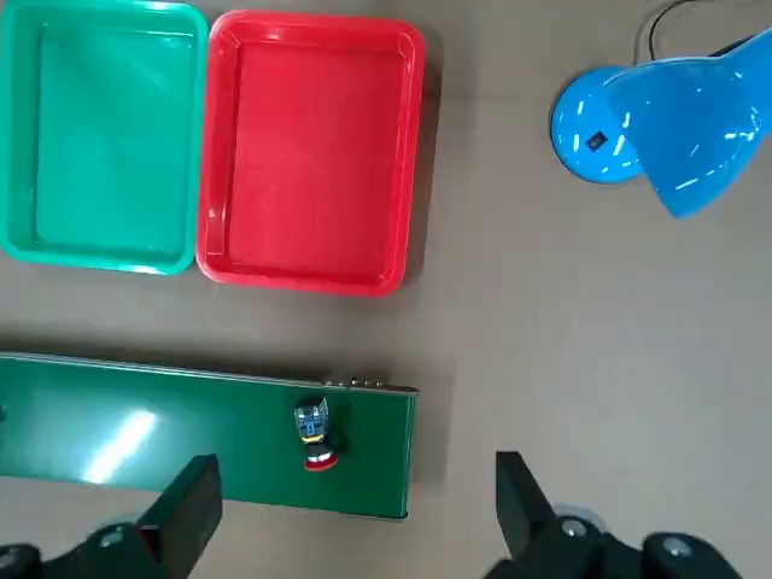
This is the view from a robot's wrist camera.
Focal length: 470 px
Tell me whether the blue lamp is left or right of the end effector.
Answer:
right
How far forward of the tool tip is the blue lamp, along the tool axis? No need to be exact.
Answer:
15 centimetres
